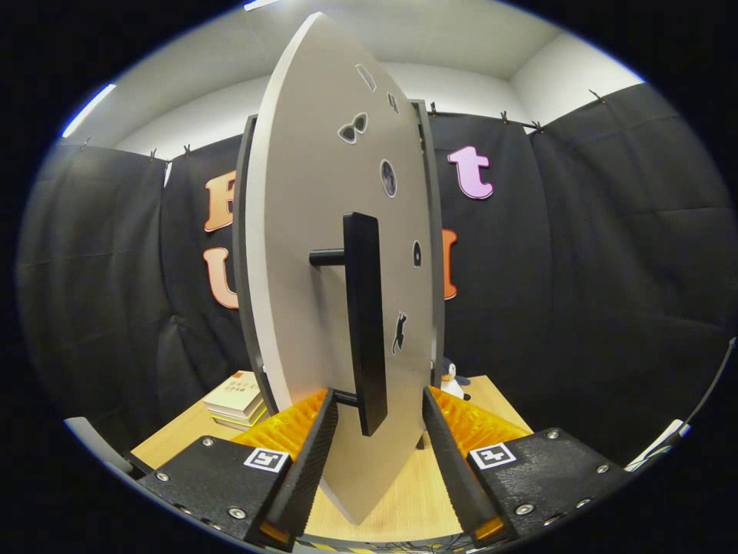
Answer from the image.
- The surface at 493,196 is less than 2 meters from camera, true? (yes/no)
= yes
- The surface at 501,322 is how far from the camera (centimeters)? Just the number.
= 103.3
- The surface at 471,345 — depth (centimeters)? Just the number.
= 105.9
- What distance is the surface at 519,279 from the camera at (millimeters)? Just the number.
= 1015
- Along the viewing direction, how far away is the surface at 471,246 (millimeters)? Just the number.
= 1048
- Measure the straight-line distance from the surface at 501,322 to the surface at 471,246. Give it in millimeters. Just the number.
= 422
